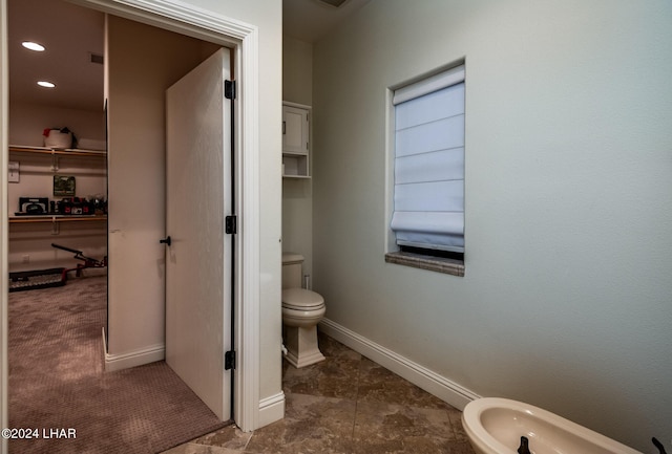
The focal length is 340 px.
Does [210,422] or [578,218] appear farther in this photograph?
[210,422]

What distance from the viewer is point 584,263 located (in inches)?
57.4

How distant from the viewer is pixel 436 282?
2102mm

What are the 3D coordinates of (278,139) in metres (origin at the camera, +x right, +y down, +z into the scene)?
(-0.31, -0.48, 1.85)

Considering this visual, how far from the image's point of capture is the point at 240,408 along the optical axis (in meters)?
1.78

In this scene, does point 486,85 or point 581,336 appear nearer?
point 581,336

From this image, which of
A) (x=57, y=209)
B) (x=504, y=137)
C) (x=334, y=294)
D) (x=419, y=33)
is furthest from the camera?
(x=57, y=209)

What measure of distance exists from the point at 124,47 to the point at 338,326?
2695mm

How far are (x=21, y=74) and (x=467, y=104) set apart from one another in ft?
16.6

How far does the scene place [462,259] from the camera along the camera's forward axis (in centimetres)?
212

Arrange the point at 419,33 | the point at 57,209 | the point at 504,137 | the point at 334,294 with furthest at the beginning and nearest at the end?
the point at 57,209 > the point at 334,294 > the point at 419,33 > the point at 504,137

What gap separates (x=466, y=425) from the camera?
4.14 feet

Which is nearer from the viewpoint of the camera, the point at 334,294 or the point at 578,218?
the point at 578,218

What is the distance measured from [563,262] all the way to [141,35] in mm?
3034

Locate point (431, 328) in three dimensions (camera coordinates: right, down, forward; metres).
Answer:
(0.60, 0.64, 2.14)

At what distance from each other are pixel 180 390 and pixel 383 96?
2415 millimetres

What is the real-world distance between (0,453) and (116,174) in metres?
1.73

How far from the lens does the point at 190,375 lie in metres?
2.17

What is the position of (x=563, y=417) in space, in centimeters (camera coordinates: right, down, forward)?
(96, 81, 143)

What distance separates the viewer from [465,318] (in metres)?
1.94

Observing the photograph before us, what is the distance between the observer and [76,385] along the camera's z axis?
86.3 inches

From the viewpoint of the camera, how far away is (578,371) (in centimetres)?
148

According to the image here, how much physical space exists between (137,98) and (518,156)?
252cm
